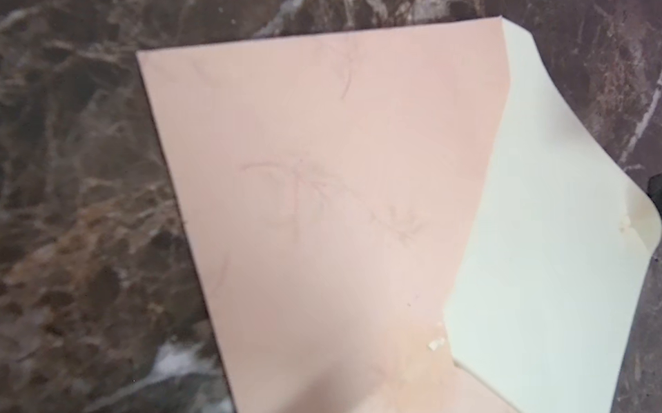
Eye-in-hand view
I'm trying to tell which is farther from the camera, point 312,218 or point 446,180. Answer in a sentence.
Of point 312,218 and point 446,180, the camera is farther from point 446,180.
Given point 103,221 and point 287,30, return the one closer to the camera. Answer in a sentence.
Of point 103,221 and point 287,30, the camera is closer to point 103,221.
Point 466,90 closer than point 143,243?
no
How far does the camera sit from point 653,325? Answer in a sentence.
The depth at point 653,325 is 215 mm.
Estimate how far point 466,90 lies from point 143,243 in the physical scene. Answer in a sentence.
distance from point 143,243 to point 466,90 is roughly 102 mm
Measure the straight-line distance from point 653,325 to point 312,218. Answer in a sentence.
The distance separating point 653,325 and point 312,218 is roughly 197 mm.
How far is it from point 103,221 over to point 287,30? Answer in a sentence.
The segment joining point 103,221 and point 287,30 has a length of 56 mm.
